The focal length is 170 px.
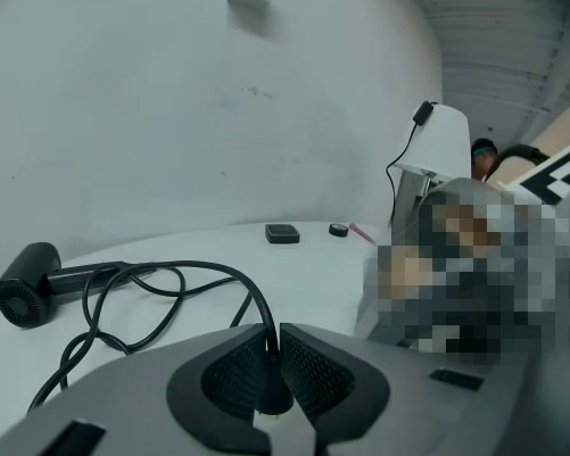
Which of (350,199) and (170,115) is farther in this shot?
(350,199)

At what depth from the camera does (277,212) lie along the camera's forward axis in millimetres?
459

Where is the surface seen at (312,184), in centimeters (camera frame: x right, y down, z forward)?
(8.1, -12.9, 50.5)

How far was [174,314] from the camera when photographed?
0.152m

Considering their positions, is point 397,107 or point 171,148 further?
point 397,107

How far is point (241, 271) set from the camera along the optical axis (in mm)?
245

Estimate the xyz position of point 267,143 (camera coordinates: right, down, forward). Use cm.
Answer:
(-3.8, -19.8, 38.3)

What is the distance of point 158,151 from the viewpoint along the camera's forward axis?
0.851 ft

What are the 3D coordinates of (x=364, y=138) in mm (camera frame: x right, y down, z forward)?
(296, -335, 578)

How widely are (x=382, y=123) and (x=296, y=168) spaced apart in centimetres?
50.5

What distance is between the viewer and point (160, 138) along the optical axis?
253mm

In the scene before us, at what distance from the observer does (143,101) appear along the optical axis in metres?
0.211

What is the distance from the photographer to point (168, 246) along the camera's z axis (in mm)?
275

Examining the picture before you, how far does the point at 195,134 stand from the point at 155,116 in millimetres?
82

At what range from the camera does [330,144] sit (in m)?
0.496

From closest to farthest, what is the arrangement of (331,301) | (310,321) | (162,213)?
(310,321) → (331,301) → (162,213)

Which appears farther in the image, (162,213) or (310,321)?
(162,213)

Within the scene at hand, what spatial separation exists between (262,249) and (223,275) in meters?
0.099

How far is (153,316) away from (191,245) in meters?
0.165

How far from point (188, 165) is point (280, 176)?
8.70 inches

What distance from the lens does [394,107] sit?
0.646 m

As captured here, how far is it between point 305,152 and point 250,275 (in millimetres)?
366

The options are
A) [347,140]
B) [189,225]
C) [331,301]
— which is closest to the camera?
[331,301]
